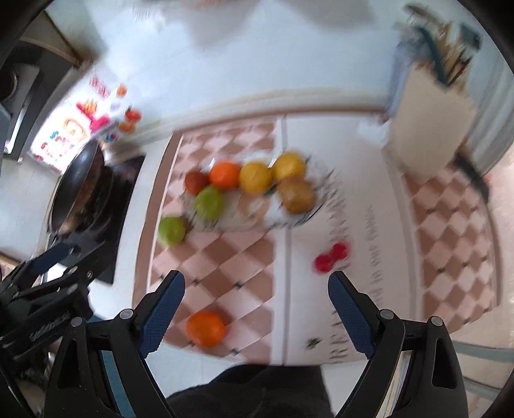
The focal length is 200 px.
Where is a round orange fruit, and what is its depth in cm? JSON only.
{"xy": [206, 329], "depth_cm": 26.5}
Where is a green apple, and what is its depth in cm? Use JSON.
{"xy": [172, 230], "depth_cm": 34.8}
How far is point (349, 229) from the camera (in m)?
0.31
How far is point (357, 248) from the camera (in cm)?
30.0
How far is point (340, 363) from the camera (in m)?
0.24
